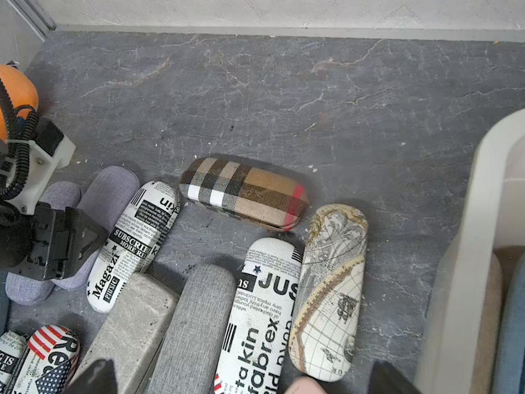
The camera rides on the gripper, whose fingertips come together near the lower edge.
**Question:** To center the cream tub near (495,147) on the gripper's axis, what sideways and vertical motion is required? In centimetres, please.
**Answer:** right 13.5; up 3.2

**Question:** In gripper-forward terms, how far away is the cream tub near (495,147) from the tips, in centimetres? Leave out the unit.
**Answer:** 10.4

